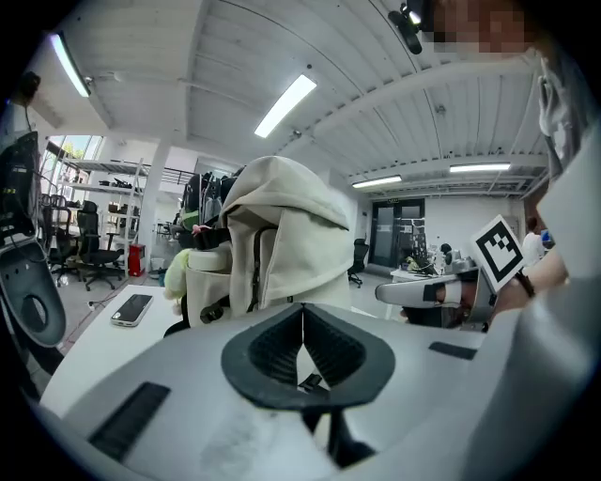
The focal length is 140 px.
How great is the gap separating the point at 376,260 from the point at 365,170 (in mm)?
2909

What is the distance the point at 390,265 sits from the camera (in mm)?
4110

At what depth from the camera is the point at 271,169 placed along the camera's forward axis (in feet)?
0.681

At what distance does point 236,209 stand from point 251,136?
3085 millimetres

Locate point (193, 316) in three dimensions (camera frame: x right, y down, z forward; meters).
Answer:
(-0.182, 0.133, 0.187)

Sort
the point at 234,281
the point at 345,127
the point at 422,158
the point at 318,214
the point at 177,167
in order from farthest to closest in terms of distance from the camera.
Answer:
1. the point at 177,167
2. the point at 422,158
3. the point at 345,127
4. the point at 318,214
5. the point at 234,281

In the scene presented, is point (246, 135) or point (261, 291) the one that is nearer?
point (261, 291)

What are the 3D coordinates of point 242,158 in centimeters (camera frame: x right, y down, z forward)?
(-138.2, -186.1, 293.3)

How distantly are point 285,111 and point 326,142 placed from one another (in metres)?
1.344

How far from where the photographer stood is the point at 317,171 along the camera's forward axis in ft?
12.155

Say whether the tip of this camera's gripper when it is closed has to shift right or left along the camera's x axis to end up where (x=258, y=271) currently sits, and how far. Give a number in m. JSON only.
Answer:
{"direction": "left", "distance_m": 0.075}

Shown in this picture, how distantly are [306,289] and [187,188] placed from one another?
1.085 metres

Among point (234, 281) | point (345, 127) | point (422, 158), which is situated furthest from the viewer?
point (422, 158)

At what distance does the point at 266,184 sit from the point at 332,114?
7.786 feet

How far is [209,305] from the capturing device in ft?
0.575

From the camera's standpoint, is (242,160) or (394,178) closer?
(394,178)

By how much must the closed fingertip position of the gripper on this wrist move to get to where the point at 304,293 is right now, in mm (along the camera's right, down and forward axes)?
(-3, 44, 125)

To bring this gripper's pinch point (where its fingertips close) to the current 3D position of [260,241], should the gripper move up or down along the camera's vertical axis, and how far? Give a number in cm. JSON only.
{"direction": "up", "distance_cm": 4.6}

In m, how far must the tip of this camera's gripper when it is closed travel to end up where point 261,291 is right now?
0.119

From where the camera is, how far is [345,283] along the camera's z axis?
34.8 cm

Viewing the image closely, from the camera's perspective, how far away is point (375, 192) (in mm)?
4316

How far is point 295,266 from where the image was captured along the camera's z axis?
0.695 ft

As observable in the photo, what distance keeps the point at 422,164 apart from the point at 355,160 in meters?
1.536

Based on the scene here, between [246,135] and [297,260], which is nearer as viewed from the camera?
[297,260]

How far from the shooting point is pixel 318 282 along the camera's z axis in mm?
236

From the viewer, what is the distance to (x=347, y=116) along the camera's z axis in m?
1.574

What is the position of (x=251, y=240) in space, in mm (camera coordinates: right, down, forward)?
(-86, 4, 233)
